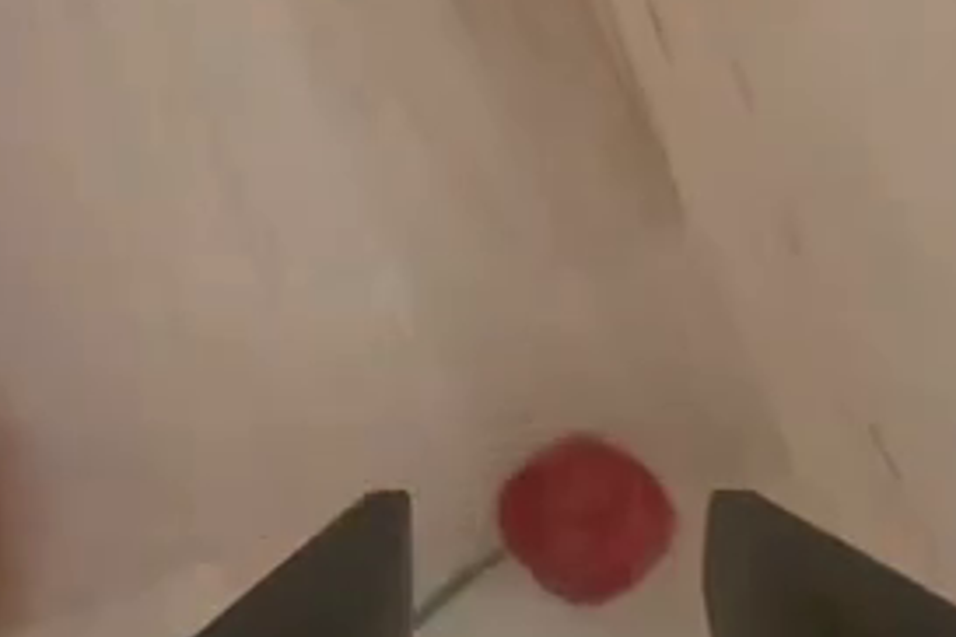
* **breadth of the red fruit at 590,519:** 2.4cm
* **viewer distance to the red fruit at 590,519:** 16.9cm
